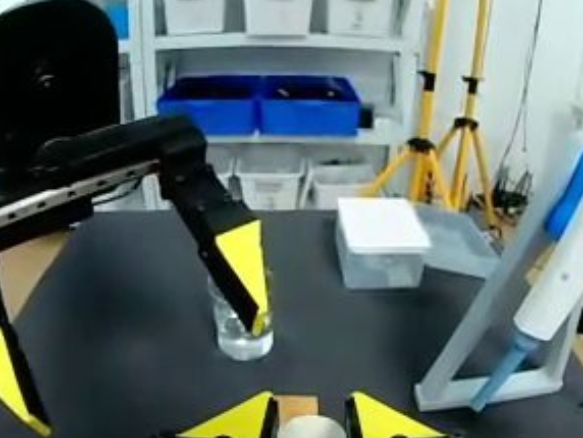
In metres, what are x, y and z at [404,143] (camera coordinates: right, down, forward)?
(0.506, -0.344, 1.875)

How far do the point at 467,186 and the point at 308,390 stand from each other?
2329mm

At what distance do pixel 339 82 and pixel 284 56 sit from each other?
1.072 feet

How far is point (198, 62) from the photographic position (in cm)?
217.7

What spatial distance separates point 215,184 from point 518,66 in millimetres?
2509

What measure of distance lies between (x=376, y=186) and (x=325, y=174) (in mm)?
334

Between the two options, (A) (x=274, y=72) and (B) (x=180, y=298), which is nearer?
(B) (x=180, y=298)

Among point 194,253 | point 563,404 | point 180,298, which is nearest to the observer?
point 563,404

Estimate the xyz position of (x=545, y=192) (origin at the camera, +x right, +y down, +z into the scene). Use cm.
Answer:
(17.7, -2.1, 26.5)

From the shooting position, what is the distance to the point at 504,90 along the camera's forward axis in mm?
2201

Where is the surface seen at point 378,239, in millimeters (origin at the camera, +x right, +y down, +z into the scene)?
(106, 24, 520)

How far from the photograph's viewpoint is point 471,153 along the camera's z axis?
233.7 centimetres

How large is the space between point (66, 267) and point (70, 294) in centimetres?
6.7

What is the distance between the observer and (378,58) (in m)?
2.167

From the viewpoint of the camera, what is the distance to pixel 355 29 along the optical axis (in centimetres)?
162.3

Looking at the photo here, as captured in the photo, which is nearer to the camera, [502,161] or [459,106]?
[459,106]

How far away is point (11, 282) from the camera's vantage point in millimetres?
1722

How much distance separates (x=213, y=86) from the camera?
2.119 m

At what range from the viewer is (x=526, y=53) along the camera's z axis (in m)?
2.085

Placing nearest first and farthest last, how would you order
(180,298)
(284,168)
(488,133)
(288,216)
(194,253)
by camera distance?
(180,298) < (194,253) < (288,216) < (284,168) < (488,133)

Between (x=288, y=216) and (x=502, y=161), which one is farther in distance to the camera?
(x=502, y=161)

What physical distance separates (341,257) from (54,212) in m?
0.430

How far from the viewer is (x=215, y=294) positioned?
398 millimetres
